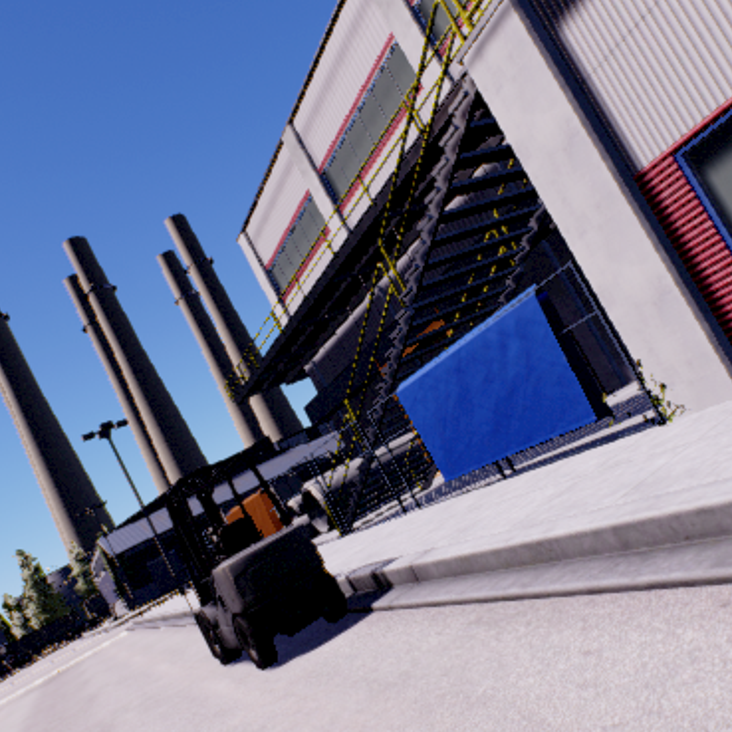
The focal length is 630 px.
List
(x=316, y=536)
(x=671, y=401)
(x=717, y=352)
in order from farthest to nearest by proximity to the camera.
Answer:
(x=316, y=536) → (x=671, y=401) → (x=717, y=352)

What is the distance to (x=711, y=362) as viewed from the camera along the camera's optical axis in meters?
6.43

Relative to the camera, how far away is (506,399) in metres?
9.21

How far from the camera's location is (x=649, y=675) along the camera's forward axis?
251cm

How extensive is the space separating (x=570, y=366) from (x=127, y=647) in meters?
18.7

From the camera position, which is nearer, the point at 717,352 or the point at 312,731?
the point at 312,731

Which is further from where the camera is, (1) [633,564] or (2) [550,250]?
(2) [550,250]

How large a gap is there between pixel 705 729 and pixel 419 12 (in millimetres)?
20579

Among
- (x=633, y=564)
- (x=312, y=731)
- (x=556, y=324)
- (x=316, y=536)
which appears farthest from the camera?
(x=316, y=536)

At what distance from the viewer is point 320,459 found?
7577cm

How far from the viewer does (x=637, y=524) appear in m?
3.78

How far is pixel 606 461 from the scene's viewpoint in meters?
6.31

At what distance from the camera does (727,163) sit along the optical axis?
6.07m

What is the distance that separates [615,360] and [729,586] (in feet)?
50.2

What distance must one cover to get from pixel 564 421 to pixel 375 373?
17353 millimetres

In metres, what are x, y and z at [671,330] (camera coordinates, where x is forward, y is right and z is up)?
(6.69, 3.28, 0.36)

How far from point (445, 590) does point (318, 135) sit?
890 inches

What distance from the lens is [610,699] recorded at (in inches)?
98.1

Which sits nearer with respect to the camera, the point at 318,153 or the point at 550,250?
the point at 550,250

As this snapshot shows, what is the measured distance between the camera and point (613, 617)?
3.24 metres

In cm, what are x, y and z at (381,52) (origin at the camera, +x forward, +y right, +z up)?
(2082, 56, 989)

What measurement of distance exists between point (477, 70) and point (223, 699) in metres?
7.48

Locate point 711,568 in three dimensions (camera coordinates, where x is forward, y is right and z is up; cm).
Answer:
(302, 172, -101)
